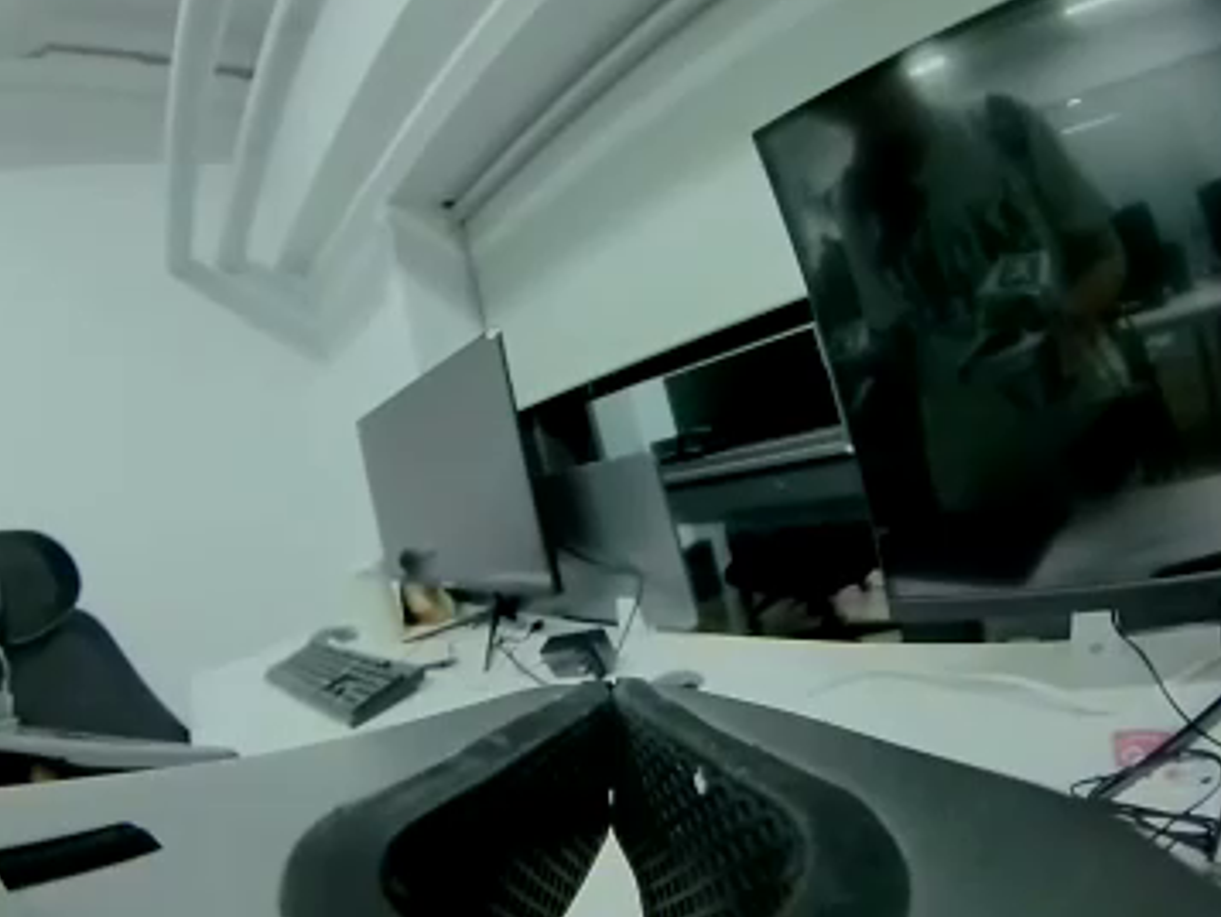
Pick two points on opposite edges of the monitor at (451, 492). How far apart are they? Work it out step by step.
Real size ≈ 35.6 cm
Endpoints: (425, 374), (474, 591)
Size in the image = √((474 − 425)² + (591 − 374)²) = 222 px
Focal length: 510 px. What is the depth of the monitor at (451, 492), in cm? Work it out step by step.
Distance from the camera = focal length × real size ÷ size in the image = 510 × 35.6 ÷ 222 = 81.8 cm
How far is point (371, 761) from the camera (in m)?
0.071
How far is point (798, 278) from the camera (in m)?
0.735
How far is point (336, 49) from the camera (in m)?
0.957
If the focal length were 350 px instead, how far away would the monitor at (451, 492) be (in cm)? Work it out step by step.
Distance from the camera = focal length × real size ÷ size in the image = 350 × 35.6 ÷ 222 = 56.1 cm
